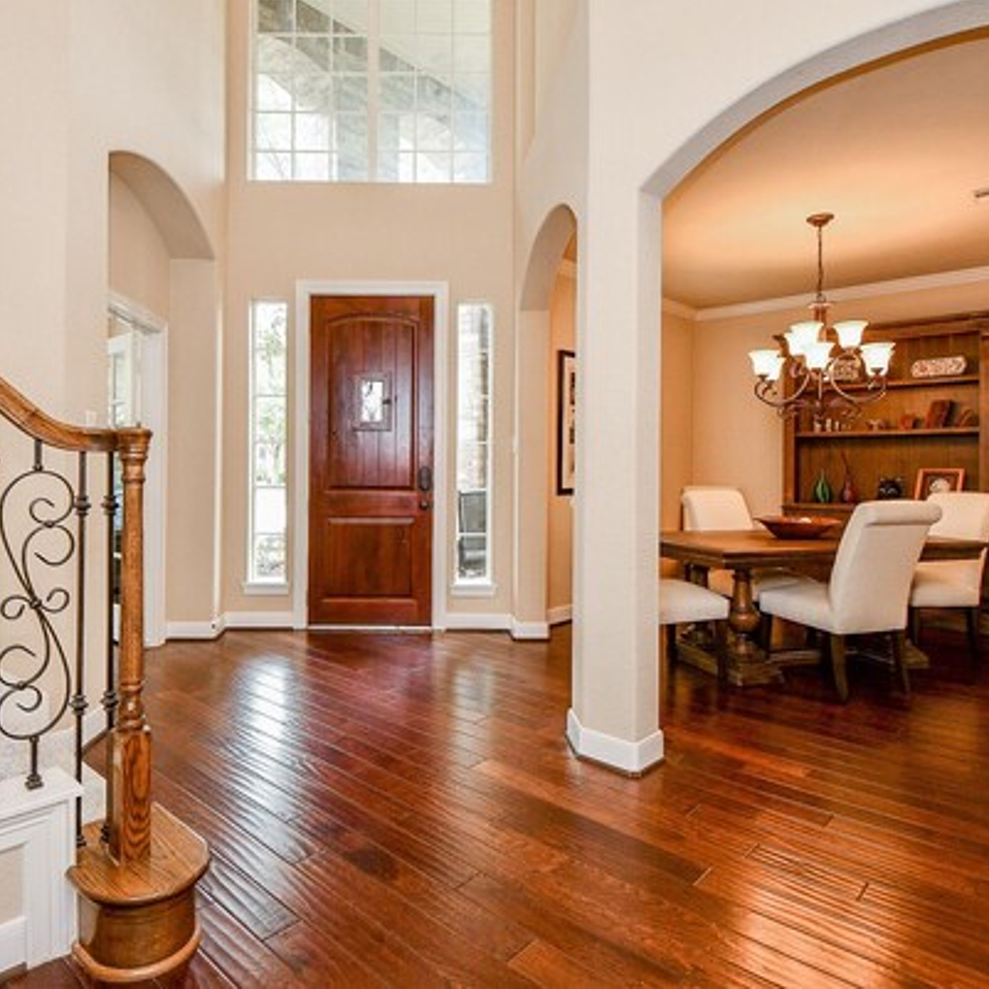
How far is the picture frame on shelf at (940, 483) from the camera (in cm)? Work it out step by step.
Endpoints: (915, 483), (965, 483)
Physical size ≈ 38.6 cm
Size in the image = 965 − 915 = 50 px
Focal length ≈ 680 px
Depth = focal length × physical size ÷ size in the image = 680 × 38.6 ÷ 50 = 525.0 cm
